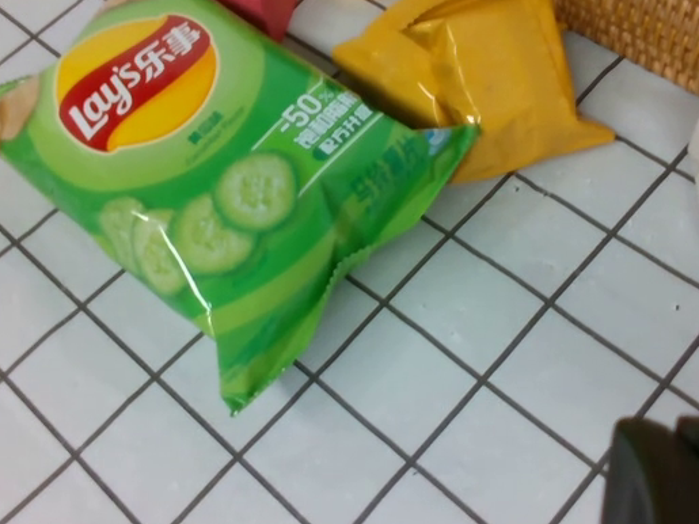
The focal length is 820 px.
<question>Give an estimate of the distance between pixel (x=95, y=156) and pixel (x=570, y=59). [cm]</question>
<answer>20.9</answer>
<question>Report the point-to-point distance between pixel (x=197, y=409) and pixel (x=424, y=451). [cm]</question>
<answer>8.7</answer>
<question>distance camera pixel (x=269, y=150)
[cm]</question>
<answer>29.9</answer>
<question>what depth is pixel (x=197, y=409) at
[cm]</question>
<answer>31.1</answer>
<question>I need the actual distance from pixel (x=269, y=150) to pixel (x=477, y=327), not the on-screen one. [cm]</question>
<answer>10.2</answer>
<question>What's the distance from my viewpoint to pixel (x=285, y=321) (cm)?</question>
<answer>28.7</answer>
